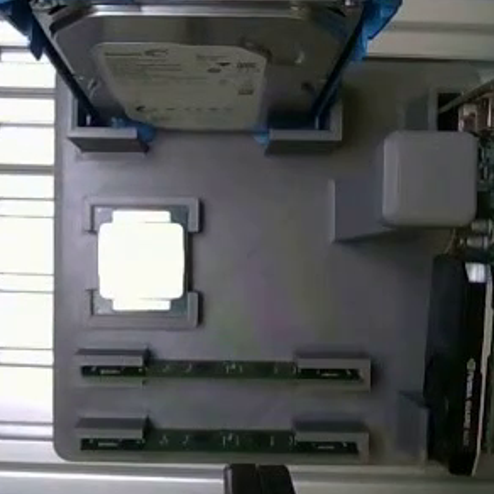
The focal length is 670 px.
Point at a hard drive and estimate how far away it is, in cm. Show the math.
Pixel: (185, 38)
Endpoints: (17, 27), (370, 37)
Apparent span = √((370 - 17)² + (37 - 27)²) = 353 px
Physical span ≈ 11.1 cm
Distance from the camera = focal length · physical span / apparent span = 670 · 11.1 / 353 = 21.1 cm
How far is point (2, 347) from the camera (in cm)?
35.2
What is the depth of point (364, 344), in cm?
33.9
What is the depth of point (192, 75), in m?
0.246
